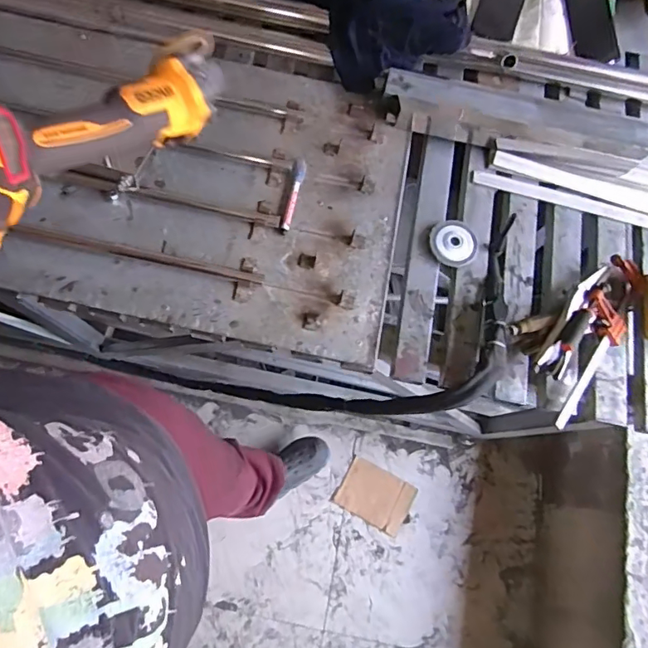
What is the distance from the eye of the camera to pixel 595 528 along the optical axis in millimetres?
1300

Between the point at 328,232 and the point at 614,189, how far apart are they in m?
0.494

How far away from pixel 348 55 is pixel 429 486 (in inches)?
48.19

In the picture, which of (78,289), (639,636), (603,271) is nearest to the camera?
(78,289)

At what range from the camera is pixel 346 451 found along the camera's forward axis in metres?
1.531

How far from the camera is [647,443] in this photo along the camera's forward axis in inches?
48.63

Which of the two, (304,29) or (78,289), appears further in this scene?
(304,29)

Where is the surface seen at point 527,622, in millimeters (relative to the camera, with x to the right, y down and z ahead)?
(571, 841, 1417)

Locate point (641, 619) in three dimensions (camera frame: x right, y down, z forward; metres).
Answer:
(0.708, 0.659, 1.134)

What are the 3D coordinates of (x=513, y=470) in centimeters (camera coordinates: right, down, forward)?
(59.7, 46.4, 157.9)

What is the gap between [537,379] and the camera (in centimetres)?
74.9

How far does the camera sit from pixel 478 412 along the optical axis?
4.618 ft

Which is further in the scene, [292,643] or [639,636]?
[292,643]

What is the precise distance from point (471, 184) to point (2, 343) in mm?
1221

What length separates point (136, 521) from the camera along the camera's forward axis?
1.237 feet

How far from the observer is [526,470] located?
157.4cm

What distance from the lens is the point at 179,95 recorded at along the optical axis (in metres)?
0.489

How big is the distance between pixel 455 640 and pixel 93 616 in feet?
4.711

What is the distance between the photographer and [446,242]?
77.2 centimetres

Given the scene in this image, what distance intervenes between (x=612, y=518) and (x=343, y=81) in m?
1.211

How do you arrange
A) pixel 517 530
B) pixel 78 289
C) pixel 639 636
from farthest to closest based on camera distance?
pixel 517 530, pixel 639 636, pixel 78 289

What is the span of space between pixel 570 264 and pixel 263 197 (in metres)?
0.506

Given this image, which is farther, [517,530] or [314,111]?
[517,530]
